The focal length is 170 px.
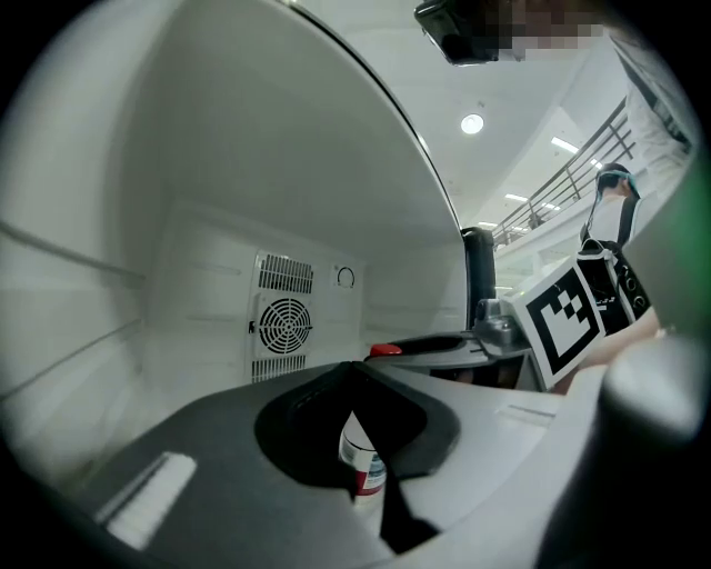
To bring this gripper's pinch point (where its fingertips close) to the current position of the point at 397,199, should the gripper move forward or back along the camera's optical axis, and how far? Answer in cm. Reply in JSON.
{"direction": "forward", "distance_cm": 4.6}

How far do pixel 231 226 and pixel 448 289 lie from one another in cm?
33.9

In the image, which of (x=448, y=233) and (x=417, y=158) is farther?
(x=448, y=233)

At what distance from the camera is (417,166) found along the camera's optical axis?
4.47 inches

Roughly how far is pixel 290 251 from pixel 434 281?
0.247 metres

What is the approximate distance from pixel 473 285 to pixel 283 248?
31.7 centimetres

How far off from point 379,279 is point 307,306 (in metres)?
0.162

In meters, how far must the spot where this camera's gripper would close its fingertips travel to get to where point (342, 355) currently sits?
0.235

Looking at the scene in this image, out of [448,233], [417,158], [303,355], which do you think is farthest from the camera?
[303,355]

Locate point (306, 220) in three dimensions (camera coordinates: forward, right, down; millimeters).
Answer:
(204, -55, -76)

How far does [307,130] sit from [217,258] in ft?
0.598

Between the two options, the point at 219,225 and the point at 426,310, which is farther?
the point at 426,310

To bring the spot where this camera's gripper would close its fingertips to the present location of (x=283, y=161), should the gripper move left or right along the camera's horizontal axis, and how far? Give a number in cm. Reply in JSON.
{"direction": "left", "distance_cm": 6.0}

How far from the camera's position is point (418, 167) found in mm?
115

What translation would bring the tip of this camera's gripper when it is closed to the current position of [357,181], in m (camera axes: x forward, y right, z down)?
(0.026, -0.001, -0.140)

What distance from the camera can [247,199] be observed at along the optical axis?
0.509 feet

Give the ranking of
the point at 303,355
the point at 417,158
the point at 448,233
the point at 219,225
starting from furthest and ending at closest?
the point at 303,355, the point at 448,233, the point at 219,225, the point at 417,158

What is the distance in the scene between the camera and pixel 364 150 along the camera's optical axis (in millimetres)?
103

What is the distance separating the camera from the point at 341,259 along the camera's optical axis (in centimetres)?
33.1

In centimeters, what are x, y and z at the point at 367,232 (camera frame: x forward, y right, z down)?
(23.4, 2.5, -6.8)

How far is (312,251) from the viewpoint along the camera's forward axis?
11.05 inches

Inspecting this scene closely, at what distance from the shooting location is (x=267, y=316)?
0.724 feet

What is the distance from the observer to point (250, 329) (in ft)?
0.674

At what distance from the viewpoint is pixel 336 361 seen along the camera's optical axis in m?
0.309

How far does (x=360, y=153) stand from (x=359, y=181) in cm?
3.0

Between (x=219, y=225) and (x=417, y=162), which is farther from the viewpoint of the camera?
(x=219, y=225)

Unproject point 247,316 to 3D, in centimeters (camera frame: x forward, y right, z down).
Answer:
(20.4, -13.8, 4.8)
